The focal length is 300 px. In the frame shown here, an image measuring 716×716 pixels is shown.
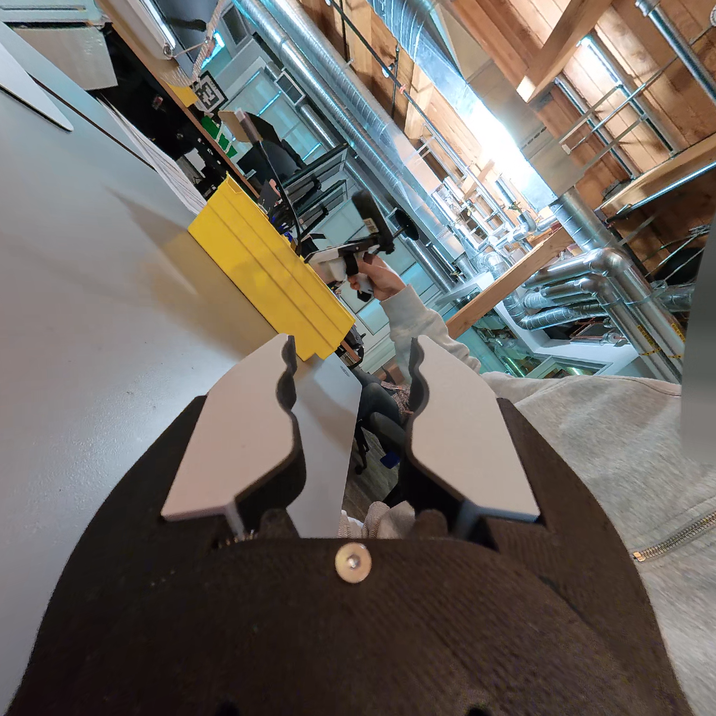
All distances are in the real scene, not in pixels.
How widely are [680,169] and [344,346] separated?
2.50 m

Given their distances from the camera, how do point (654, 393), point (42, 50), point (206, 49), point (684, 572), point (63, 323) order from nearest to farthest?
point (63, 323) → point (684, 572) → point (654, 393) → point (206, 49) → point (42, 50)

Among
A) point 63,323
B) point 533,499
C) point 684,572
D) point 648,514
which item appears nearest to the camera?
point 533,499

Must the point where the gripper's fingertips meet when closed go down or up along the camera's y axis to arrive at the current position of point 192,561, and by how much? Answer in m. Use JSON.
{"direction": "down", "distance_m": 0.046}

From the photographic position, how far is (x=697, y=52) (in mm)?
1838

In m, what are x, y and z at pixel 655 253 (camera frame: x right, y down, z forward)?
(2.738, -0.968, 2.769)

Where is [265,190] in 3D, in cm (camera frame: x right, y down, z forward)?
(-112.4, -203.4, 364.5)

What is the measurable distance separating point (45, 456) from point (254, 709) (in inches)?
4.65

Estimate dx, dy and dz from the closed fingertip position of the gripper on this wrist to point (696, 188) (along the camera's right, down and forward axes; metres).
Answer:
(2.608, -1.297, 2.172)

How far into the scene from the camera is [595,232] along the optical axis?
2408 millimetres

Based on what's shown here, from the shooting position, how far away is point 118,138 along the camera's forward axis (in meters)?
0.50

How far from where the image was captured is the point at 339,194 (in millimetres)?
1602

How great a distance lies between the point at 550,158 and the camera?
7.639 feet

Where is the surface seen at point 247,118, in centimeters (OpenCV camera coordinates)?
(-44.0, -95.7, 119.8)

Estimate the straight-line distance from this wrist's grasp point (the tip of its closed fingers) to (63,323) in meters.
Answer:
0.15

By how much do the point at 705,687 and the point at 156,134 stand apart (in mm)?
3374

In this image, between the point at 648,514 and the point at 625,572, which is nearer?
the point at 625,572

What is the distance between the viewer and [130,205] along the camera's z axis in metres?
0.34

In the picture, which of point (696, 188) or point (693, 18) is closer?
point (693, 18)

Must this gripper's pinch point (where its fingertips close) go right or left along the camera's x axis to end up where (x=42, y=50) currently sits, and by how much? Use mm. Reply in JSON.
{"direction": "left", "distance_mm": 1788}

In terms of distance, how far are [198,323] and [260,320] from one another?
0.17m

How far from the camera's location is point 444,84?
247.9 cm

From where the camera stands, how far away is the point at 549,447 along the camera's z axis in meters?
0.07

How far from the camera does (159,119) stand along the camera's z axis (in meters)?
2.21

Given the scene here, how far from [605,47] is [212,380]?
3.54 meters

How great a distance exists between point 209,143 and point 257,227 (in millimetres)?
2470
